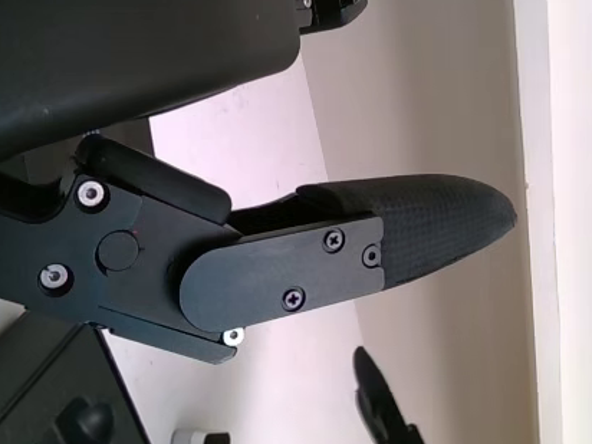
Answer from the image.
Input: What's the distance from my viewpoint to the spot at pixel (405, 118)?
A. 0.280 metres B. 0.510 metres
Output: B
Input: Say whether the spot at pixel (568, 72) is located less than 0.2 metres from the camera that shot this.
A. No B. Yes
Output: A
